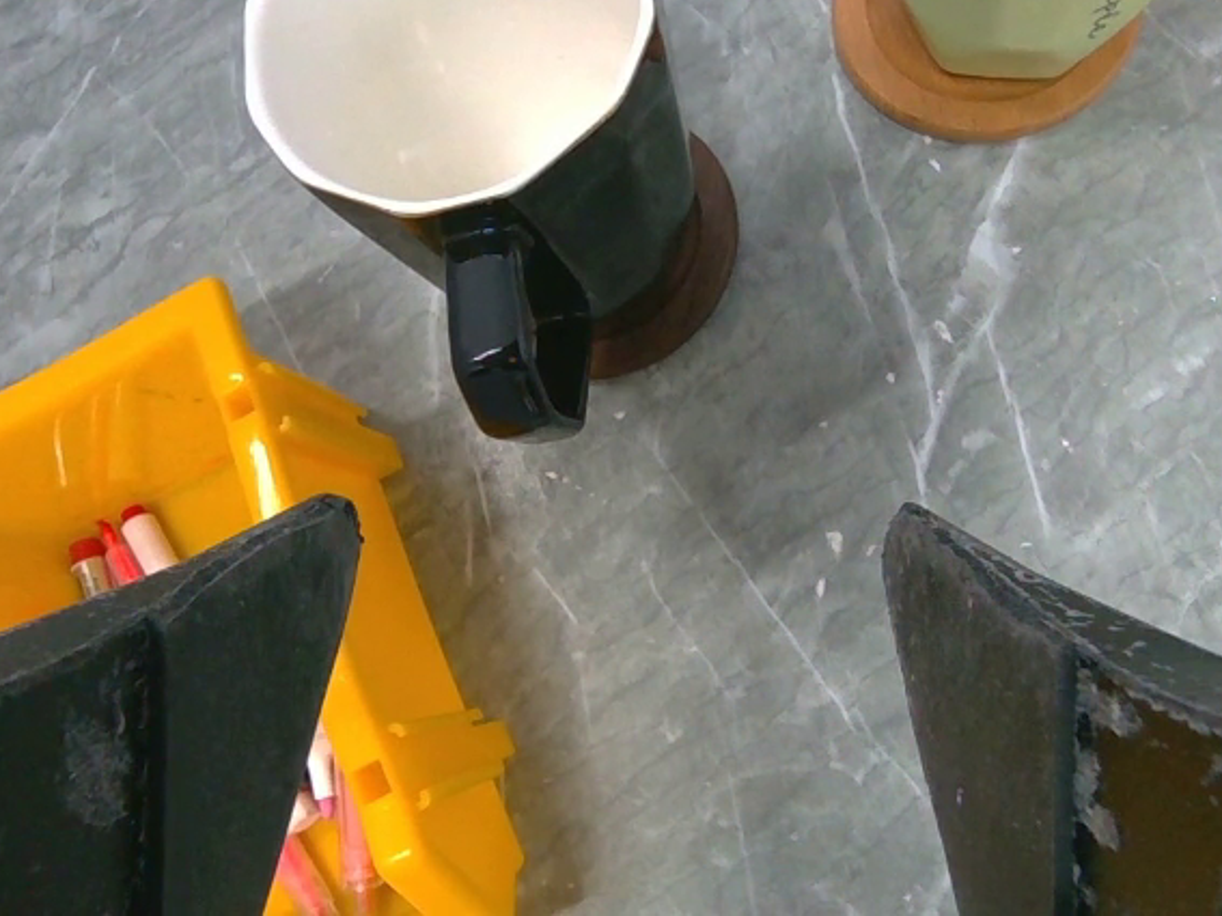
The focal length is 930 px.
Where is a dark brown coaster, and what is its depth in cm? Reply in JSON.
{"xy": [639, 335], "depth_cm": 27.1}
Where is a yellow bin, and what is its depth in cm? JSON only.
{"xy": [162, 421], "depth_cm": 25.1}
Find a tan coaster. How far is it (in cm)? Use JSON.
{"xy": [949, 106], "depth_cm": 27.3}
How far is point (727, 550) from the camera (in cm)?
26.1
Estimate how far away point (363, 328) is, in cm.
29.8
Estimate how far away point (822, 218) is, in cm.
27.9
